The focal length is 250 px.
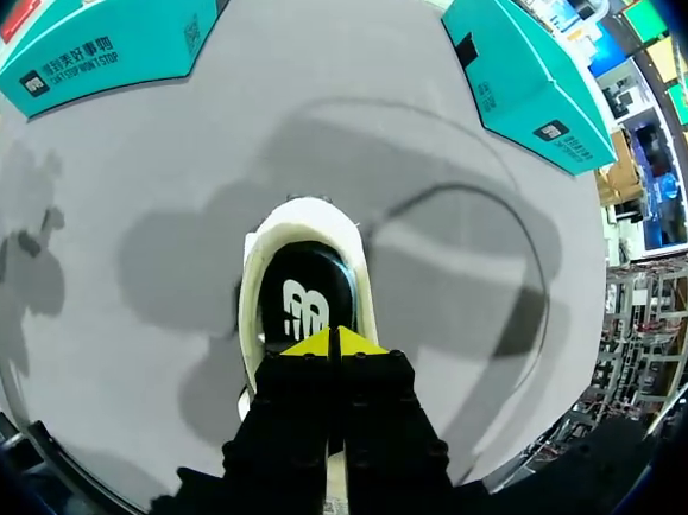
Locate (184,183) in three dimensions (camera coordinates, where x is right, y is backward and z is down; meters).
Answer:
(-0.146, -0.191, -0.066)

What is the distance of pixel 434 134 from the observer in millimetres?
267

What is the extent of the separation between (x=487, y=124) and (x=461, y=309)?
0.865 ft

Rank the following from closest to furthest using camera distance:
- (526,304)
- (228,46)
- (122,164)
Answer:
(122,164)
(228,46)
(526,304)

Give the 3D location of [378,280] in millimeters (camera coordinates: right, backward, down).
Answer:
(32, -236, 22)

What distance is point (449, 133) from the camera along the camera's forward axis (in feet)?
0.901

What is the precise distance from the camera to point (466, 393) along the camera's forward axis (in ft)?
0.863

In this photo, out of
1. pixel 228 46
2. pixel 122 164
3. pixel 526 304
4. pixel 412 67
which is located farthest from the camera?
pixel 526 304

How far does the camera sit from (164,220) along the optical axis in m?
0.185

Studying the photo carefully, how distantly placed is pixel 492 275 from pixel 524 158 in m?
0.226

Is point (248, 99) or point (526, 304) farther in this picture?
point (526, 304)

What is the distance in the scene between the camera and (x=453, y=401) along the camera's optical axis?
0.257 metres

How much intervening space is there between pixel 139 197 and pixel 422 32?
481 millimetres

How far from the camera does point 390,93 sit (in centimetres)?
25.5

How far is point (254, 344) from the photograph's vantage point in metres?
0.124

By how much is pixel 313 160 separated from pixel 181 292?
0.173 metres

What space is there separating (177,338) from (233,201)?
137 mm

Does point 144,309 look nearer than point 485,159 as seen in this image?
Yes

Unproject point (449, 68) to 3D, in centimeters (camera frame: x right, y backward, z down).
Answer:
(17.4, -29.1, -29.6)

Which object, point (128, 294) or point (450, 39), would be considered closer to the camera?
point (128, 294)

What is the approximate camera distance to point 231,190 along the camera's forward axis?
203 millimetres

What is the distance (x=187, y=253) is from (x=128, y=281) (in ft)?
0.235

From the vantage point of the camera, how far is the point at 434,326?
252mm
